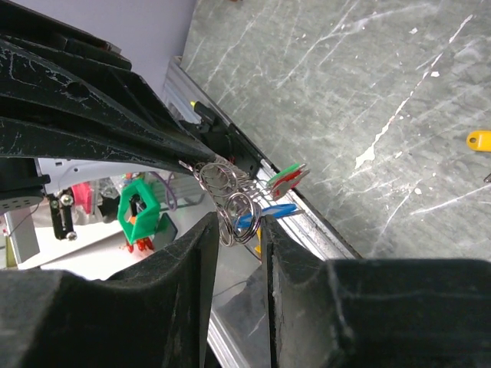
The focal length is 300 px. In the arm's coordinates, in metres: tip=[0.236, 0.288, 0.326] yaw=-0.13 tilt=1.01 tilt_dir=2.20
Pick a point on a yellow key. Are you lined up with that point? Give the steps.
Yellow key: pixel (476, 143)
Where the gripper would land, going straight down: (444, 158)
Offset right in the picture ≈ 0.030 m
Offset up in the picture ≈ 0.020 m
Picture right, in the arm's axes = (cos(yaw), sin(yaw)) = (cos(-0.13), sin(-0.13)) = (0.992, -0.130)
Picture up, in the arm's axes = (-sin(yaw), cos(yaw)) = (0.130, 0.992)
Move = offset right · picture right + offset up · picture up = 0.030 · (0.992, -0.130) + 0.020 · (0.130, 0.992) = (0.032, 0.016) m
Goal = tip + move = (0.236, 0.288) + (0.032, 0.016) = (0.268, 0.304) m
Distance to move = √(0.032² + 0.016²) = 0.036 m
Lined up (within 0.02 m)? 0.036 ≥ 0.02, so no
